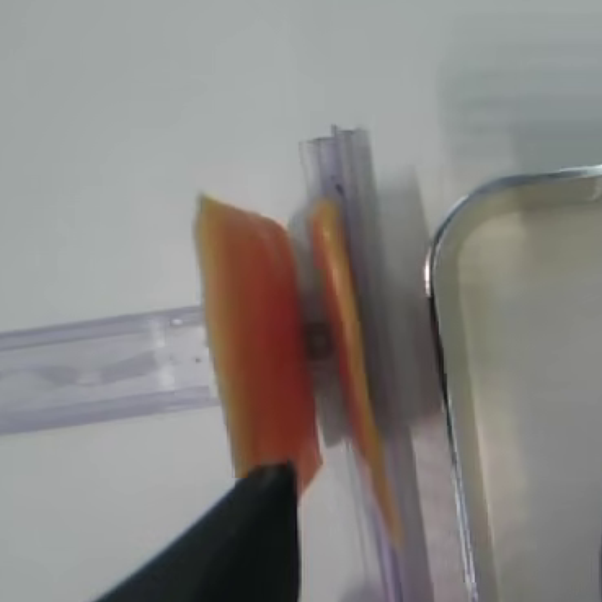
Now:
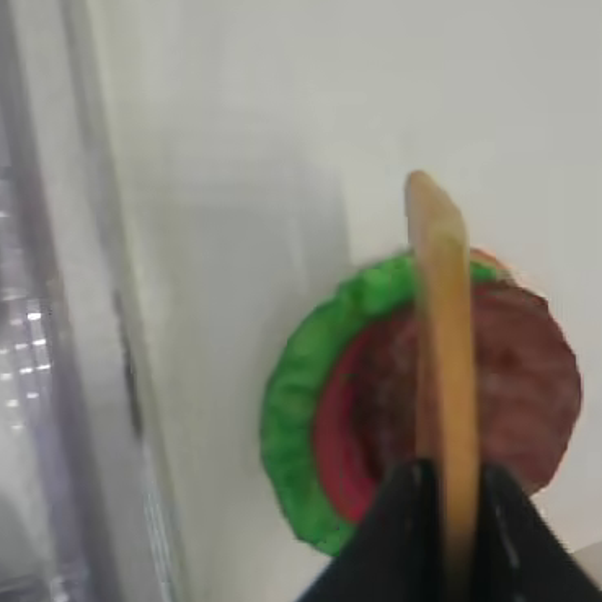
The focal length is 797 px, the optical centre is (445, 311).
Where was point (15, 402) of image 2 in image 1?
out of view
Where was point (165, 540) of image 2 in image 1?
out of view
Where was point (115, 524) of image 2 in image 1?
out of view
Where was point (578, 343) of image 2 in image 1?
out of view
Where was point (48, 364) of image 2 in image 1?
out of view
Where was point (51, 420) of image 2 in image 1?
out of view
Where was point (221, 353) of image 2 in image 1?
out of view
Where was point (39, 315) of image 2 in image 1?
out of view
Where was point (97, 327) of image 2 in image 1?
out of view
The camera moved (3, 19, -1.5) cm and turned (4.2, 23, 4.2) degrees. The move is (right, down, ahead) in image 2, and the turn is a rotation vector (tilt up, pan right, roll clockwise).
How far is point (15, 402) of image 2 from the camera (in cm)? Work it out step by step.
Match in image 1: out of view, so can't triangulate
Estimated depth ≈ 26.7 cm
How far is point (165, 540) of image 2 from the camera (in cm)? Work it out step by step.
Match in image 1: out of view, so can't triangulate
Estimated depth ≈ 28.7 cm
